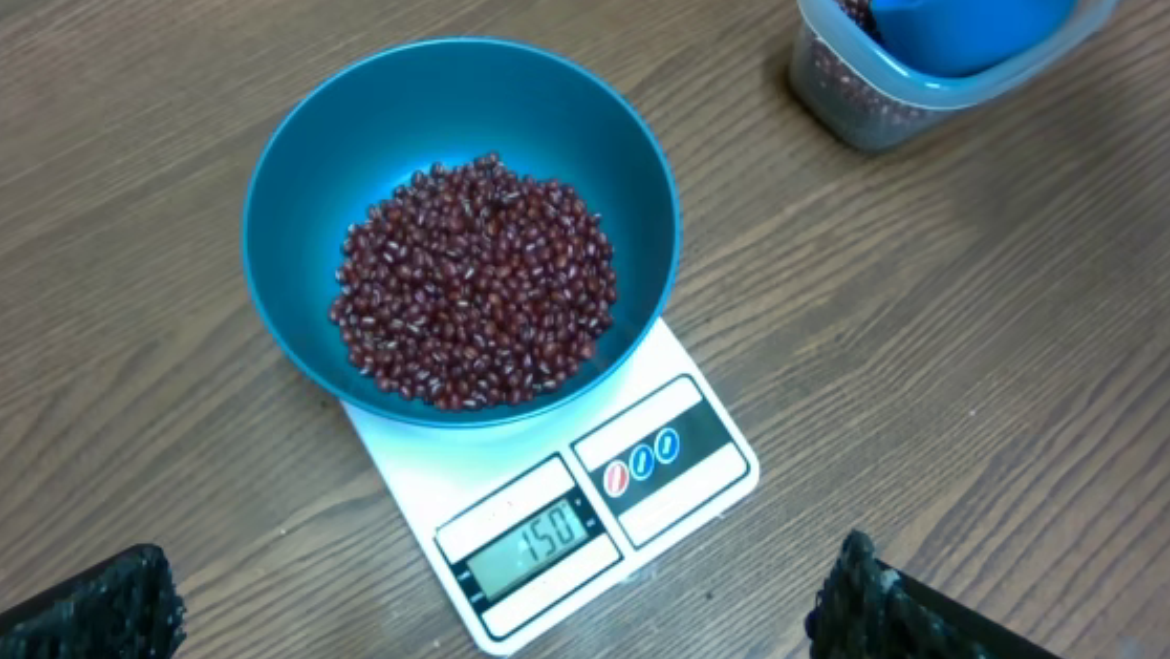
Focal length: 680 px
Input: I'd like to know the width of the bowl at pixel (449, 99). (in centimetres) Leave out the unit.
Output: 16.8
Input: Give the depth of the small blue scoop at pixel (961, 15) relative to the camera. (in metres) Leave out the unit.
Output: 0.333
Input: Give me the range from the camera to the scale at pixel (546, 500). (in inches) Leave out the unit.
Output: 12.2
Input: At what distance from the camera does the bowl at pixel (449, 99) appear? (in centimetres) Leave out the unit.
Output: 31.3
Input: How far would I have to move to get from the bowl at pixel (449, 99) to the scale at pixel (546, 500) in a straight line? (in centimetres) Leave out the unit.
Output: 18.9
